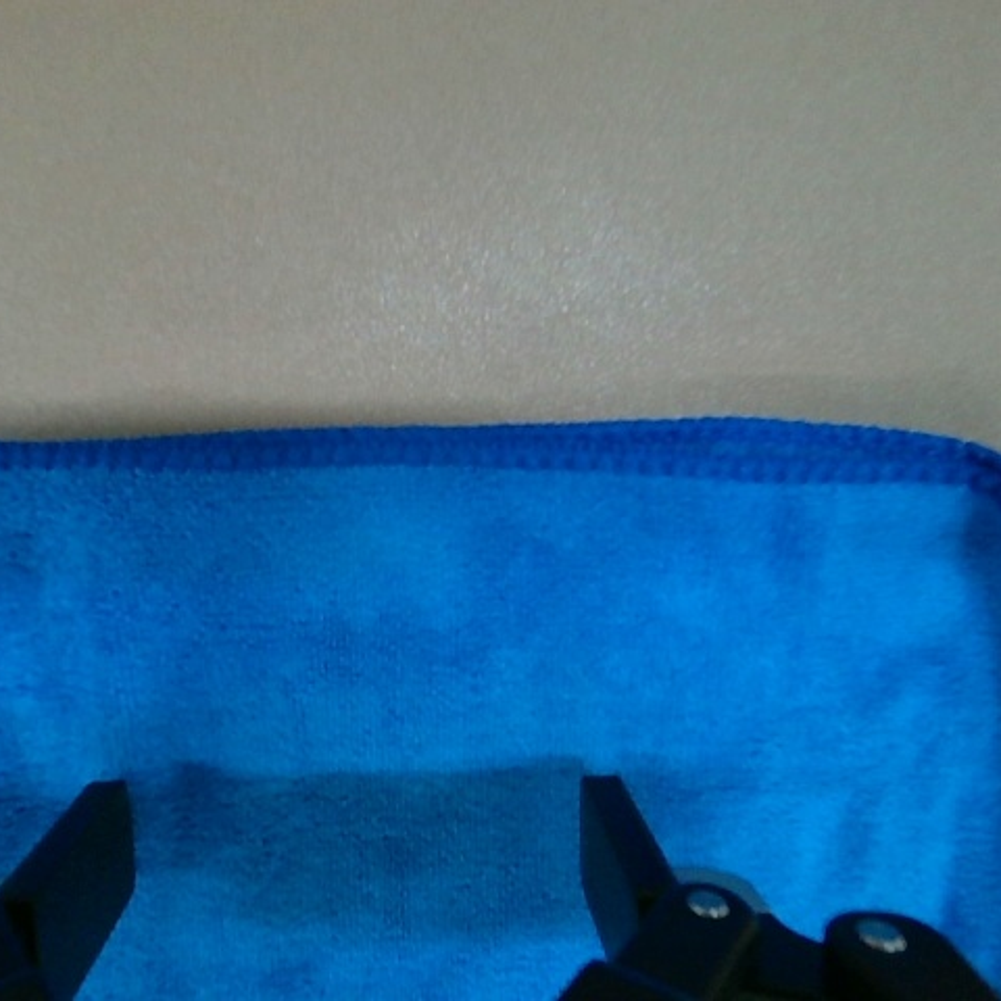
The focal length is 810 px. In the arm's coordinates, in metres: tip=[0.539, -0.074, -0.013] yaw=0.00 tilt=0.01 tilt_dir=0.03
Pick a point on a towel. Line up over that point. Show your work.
Towel: at (355, 651)
Where the gripper would land: (356, 797)
Offset right in the picture ≈ 0.001 m
Offset up in the picture ≈ 0.034 m
Picture right, in the arm's axes = (cos(yaw), sin(yaw)) = (cos(0.00), sin(0.00)) = (1.000, 0.000)
Picture up, in the arm's axes = (-sin(yaw), cos(yaw)) = (0.000, 1.000)
Move = offset right * picture right + offset up * picture up = 0.001 * (1.000, 0.000) + 0.034 * (0.000, 1.000) = (0.001, 0.034) m
Target = tip + move = (0.539, -0.074) + (0.001, 0.034) = (0.540, -0.040) m
Distance to move = sqrt(0.001^2 + 0.034^2) = 0.034 m
Already lined up (within 0.02 m)? 0.034 >= 0.02, so no
